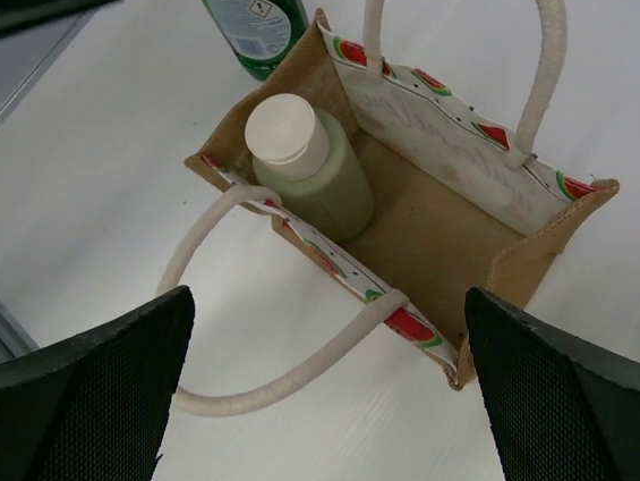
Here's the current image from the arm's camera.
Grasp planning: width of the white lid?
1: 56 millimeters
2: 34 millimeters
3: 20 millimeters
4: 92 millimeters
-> 1
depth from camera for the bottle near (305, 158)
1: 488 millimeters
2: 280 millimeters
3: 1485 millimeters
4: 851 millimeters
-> 2
